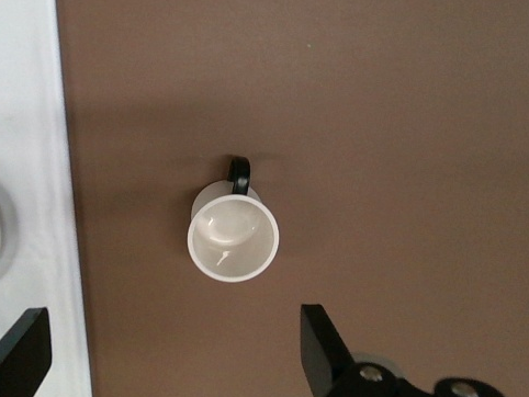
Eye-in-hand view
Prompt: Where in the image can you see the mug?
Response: column 233, row 238

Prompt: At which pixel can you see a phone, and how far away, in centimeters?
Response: not visible

